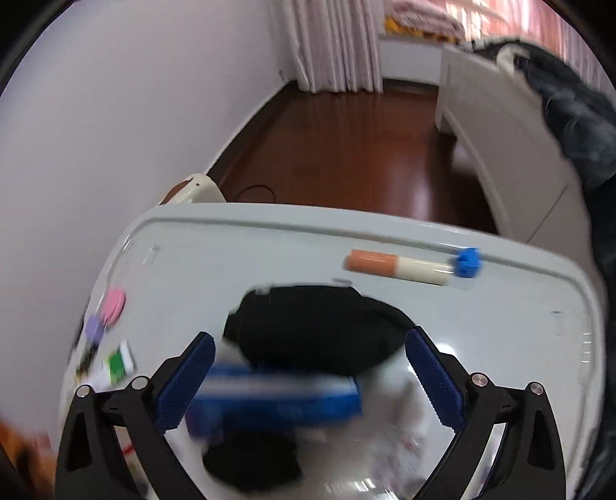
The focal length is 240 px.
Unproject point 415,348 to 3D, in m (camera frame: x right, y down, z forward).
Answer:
(0.049, 0.038, 0.100)

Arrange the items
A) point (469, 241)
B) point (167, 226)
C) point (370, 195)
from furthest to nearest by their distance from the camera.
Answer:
point (370, 195) → point (167, 226) → point (469, 241)

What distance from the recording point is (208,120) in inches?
28.63

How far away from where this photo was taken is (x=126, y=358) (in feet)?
0.60

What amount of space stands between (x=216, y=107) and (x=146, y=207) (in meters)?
0.53

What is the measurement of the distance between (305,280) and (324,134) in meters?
1.06

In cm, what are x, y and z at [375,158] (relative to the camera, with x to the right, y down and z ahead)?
(26.5, -44.5, 87.1)

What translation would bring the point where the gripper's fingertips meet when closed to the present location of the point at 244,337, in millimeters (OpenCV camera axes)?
(-43, 8, 11)

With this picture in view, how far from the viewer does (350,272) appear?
19.4 cm

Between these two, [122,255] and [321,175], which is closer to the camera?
[122,255]

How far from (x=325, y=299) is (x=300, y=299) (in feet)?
0.06

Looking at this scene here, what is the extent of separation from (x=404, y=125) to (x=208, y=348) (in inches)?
50.22

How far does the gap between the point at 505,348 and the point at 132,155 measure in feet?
2.67

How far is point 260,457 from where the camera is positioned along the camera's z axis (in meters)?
0.11

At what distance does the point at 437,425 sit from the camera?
0.402ft

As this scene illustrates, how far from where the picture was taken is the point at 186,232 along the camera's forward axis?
25.5cm

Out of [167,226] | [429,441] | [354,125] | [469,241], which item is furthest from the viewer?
[354,125]

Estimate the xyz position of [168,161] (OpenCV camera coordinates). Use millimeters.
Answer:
(-452, -335, 600)

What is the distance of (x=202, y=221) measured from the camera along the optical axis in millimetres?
254

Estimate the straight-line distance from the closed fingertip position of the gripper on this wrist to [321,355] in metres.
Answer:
0.02

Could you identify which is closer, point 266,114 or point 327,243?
point 327,243

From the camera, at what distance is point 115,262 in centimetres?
25.6

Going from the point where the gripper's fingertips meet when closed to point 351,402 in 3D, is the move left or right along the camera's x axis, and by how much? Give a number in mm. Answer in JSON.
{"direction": "right", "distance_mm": 24}

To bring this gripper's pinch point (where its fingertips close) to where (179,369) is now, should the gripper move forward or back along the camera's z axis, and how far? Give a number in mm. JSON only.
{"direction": "back", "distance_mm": 53}

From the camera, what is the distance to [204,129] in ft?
2.38

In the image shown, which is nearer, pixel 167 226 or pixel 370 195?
pixel 167 226
